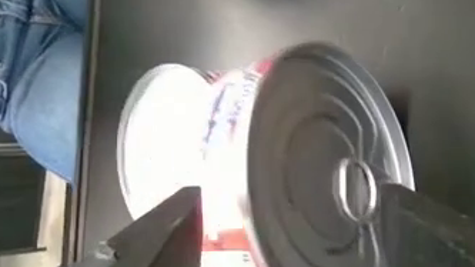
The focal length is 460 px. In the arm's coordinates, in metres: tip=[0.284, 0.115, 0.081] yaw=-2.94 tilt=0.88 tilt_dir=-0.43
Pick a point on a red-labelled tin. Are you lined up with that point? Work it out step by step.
Red-labelled tin: at (285, 202)
Going straight down, the gripper lands at: (433, 202)
Error right in the image ≈ -0.007 m
Error up in the image ≈ 0.002 m
Image right, in the arm's axes = (cos(yaw), sin(yaw)) = (cos(-2.94), sin(-2.94)) = (-0.980, -0.200)
Image up, in the arm's axes = (-sin(yaw), cos(yaw)) = (0.200, -0.980)
Move = error right × image right + error up × image up = -0.007 × (-0.980, -0.200) + 0.002 × (0.200, -0.980) = (0.007, -0.001) m
Target = tip + move = (0.284, 0.115) + (0.007, -0.001) = (0.291, 0.114) m
Distance to move = √(0.007² + (-0.001)²) = 0.007 m
Lined up (within 0.02 m)? 0.007 < 0.02, so yes
